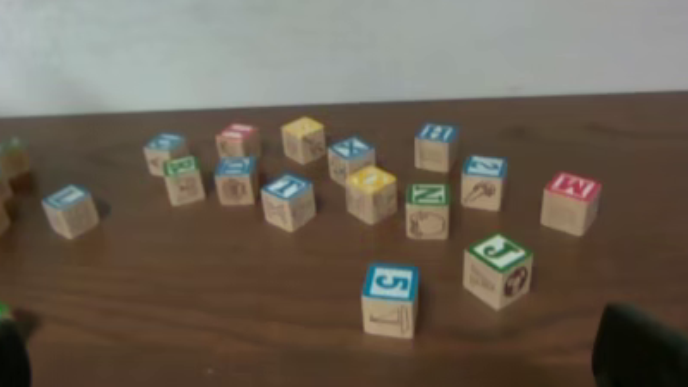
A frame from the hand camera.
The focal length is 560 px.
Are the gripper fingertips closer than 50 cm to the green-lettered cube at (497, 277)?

Yes

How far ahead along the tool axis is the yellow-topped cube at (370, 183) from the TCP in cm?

The yellow-topped cube at (370, 183): 31.0 cm.

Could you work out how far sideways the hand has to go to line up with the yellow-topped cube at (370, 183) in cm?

Approximately 5.2 cm right.

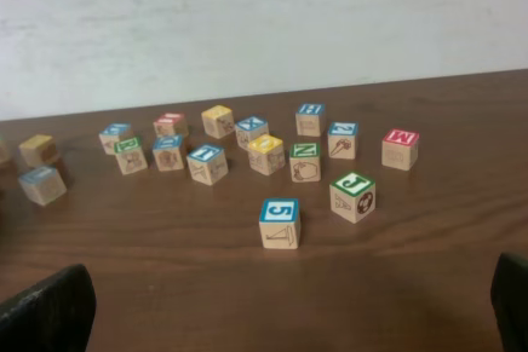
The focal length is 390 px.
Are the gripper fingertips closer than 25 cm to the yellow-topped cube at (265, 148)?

No

